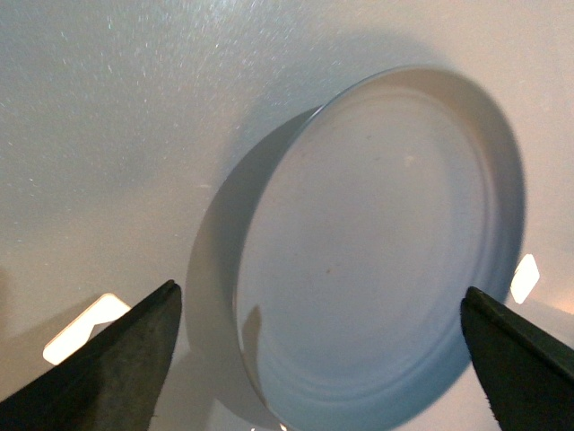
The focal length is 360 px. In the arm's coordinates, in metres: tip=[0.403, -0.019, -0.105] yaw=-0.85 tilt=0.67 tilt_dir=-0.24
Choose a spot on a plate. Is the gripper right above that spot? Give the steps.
Plate: pixel (389, 210)
Where the gripper would land: (218, 245)
Error right in the image ≈ 0.099 m
Error up in the image ≈ 0.011 m
Image right, in the arm's axes = (cos(yaw), sin(yaw)) = (cos(-0.85), sin(-0.85)) = (0.660, -0.751)
Image up, in the arm's axes = (-sin(yaw), cos(yaw)) = (0.751, 0.660)
Move = error right × image right + error up × image up = 0.099 × (0.660, -0.751) + 0.011 × (0.751, 0.660) = (0.074, -0.067) m
New position = tip + move = (0.403, -0.019) + (0.074, -0.067) = (0.477, -0.086) m
Distance to move = √(0.074² + (-0.067)²) = 0.100 m
Lined up (within 0.02 m)? 0.100 ≥ 0.02, so no
